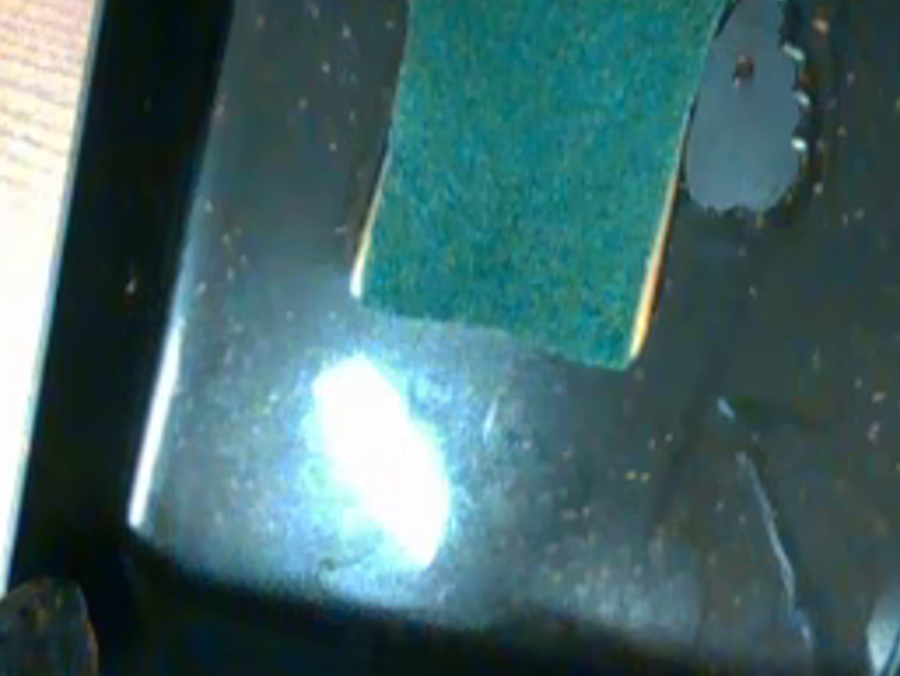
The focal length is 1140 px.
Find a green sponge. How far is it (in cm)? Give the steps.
Location: (565, 68)
Opposite edges: (412, 36), (683, 108)
Apparent size = √((683 − 412)² + (108 − 36)²) = 280 px
Physical size ≈ 4.6 cm
Depth = focal length × physical size / apparent size = 1140 × 4.6 / 280 = 18.7 cm
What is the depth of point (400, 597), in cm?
24.5
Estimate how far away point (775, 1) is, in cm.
21.6
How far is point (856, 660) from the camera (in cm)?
25.0
